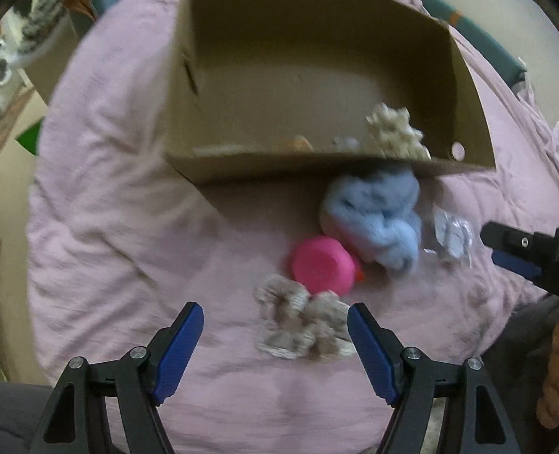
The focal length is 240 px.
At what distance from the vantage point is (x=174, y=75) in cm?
10.5

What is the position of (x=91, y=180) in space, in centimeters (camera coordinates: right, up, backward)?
(-19.1, 5.1, -18.1)

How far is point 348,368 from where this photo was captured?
0.145m

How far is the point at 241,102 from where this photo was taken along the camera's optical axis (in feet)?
0.685

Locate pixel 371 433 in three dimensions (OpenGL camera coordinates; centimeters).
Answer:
(6.8, -14.7, -11.1)

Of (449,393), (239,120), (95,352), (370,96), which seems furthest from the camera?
(370,96)

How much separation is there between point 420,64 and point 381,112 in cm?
16.9

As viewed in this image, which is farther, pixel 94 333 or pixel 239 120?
pixel 239 120

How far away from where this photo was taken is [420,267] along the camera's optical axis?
191 mm

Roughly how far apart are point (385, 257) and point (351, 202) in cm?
4.4

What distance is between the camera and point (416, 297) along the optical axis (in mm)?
179

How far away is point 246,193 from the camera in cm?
19.0

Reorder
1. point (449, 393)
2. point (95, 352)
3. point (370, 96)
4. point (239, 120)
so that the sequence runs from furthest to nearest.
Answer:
point (370, 96) > point (239, 120) > point (95, 352) > point (449, 393)

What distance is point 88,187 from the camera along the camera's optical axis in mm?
178

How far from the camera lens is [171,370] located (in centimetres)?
6.7

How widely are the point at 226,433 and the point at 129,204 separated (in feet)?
0.636

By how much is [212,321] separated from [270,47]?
0.931 ft

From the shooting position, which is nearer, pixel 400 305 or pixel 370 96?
pixel 400 305

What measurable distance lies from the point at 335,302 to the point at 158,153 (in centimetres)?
19.8

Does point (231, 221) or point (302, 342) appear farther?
point (231, 221)

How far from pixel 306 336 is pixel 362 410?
2.86 inches

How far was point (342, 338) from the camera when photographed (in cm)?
13.3

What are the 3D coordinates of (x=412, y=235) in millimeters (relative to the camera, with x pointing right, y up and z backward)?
(91, -5, -144)
